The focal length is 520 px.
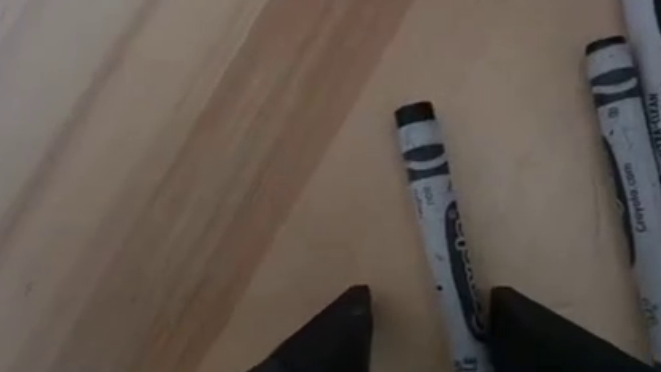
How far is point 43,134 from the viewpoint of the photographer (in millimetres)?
98

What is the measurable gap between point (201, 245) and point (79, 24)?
0.045m

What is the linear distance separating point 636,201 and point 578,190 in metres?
0.010

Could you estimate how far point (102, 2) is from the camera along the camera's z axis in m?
0.098

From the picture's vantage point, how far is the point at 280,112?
0.094m

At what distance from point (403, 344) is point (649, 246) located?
0.047m

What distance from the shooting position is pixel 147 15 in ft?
0.320

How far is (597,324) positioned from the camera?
8.6cm

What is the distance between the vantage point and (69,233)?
96 millimetres

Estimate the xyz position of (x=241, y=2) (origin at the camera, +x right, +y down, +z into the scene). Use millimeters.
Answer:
(-15, -32, 96)

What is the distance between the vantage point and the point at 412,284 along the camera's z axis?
9.0 centimetres

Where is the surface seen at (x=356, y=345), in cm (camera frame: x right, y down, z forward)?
(0.4, 2.5, 7.8)

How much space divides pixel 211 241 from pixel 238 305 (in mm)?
12

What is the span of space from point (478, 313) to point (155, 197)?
60mm

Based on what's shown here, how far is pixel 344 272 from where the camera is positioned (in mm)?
91

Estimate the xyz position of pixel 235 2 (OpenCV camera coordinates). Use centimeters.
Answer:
(-1.6, -3.2, 9.6)

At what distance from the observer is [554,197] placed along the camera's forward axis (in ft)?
0.289

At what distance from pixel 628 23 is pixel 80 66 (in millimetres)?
98
